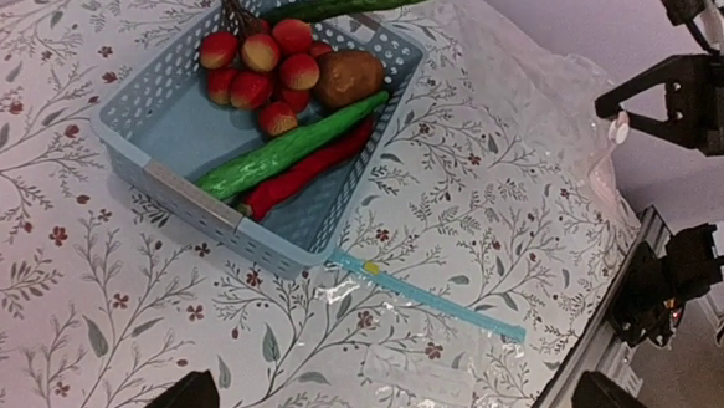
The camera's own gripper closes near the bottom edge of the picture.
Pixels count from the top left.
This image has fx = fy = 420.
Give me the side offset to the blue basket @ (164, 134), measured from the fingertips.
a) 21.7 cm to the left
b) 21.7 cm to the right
a)
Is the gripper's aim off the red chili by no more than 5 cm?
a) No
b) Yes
a)
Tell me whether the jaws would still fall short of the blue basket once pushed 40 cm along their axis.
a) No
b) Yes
a)
